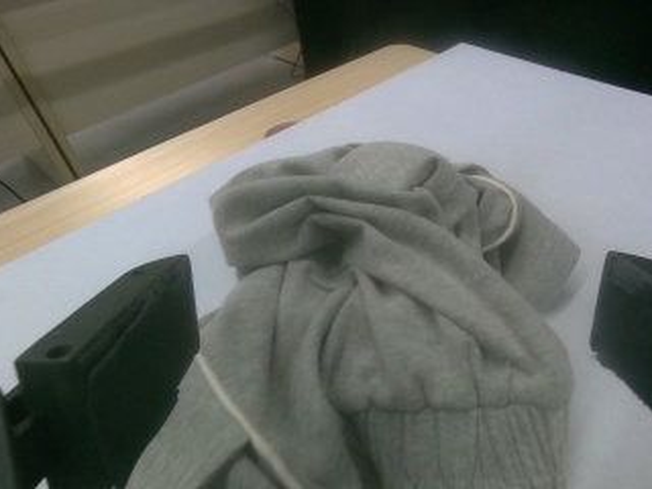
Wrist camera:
**Depth of the surface at column 424, row 133 from the viewer?
(1) 14.8 inches (2) 31.3 inches (3) 66.4 inches**
1

**Depth of the surface at column 239, row 210 from the viewer?
(1) 23.2 inches (2) 4.8 inches (3) 13.7 inches (4) 8.1 inches**
4

**Depth of the surface at column 624, row 106 from the viewer?
(1) 15.1 inches (2) 61.7 inches (3) 30.5 inches**
1

